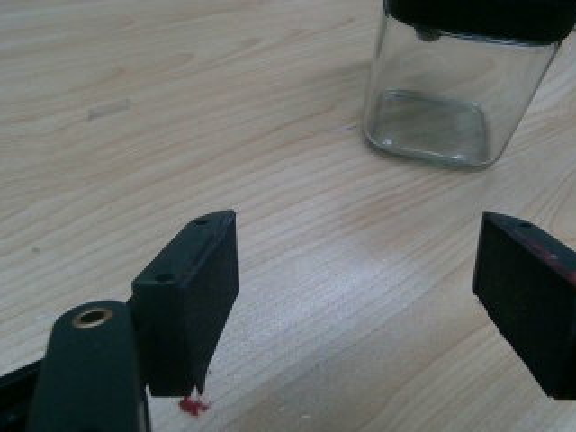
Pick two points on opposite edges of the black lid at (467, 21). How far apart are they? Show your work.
Actual size ≈ 6.6 cm
Opposite edges: (404, 21), (575, 21)
Size in the image = 575 - 404 = 171 px
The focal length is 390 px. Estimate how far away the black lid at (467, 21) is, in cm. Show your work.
Depth = focal length * actual size / size in the image = 390 * 6.6 / 171 = 15.1 cm
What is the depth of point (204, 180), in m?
0.179
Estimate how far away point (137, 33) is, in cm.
26.7
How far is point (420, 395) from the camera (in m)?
0.123
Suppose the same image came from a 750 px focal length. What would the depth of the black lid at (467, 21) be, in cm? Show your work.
Depth = focal length * actual size / size in the image = 750 * 6.6 / 171 = 28.9 cm
